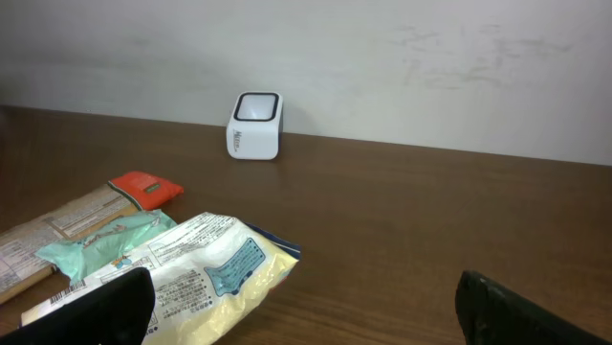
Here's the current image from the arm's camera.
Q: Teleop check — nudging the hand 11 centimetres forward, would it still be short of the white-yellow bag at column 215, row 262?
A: Yes.
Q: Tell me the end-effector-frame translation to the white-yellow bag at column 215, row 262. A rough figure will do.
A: Left by 8 centimetres, down by 13 centimetres, forward by 16 centimetres.
